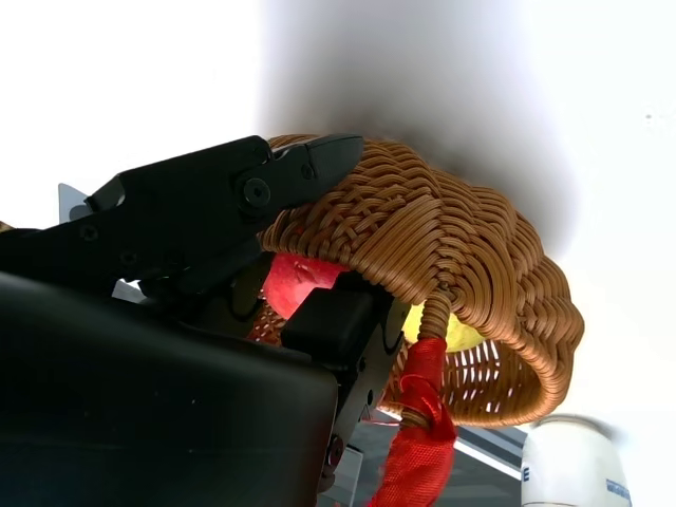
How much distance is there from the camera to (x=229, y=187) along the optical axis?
0.291 feet

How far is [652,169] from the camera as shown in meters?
0.20

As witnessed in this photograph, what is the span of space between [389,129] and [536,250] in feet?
0.31

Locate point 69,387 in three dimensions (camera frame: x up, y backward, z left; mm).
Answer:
(-20, -64, 42)

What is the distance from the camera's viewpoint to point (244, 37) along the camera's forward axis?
0.20 m

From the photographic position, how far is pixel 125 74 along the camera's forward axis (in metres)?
0.23

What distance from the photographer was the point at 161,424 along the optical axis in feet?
0.23

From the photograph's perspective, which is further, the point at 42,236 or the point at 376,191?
the point at 376,191

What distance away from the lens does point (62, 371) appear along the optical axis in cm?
6.4

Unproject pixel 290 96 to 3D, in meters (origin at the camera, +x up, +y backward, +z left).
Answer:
(0.082, -0.214, 0.026)

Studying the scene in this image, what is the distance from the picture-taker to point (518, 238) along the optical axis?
16.5cm

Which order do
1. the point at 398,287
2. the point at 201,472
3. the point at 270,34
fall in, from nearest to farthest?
the point at 201,472 → the point at 398,287 → the point at 270,34

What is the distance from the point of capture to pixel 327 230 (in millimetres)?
135

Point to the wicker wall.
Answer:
[466,255]

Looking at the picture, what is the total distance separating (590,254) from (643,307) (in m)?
0.07

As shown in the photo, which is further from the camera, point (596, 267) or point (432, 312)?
point (596, 267)

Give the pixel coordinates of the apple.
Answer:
(295, 288)

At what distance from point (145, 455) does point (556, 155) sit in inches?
8.30
